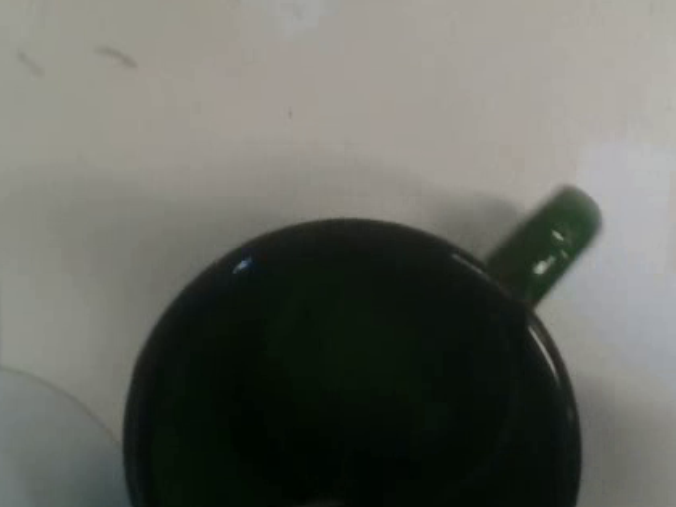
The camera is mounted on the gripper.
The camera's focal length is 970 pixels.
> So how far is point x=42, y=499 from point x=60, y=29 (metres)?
Taking depth into account, point x=42, y=499 and point x=60, y=29 are 0.130 m apart.
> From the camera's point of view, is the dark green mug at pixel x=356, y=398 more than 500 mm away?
no
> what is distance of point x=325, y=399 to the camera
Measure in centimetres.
The camera is separated from point x=325, y=399 by 21.5 cm.
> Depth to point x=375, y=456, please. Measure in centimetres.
The distance from the camera to point x=375, y=456 is 21.4 cm.
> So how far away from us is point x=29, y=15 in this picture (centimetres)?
Point x=29, y=15 is at a depth of 27.9 cm.
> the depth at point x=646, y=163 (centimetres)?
The distance between the lens and point x=646, y=163 is 25.4 cm.
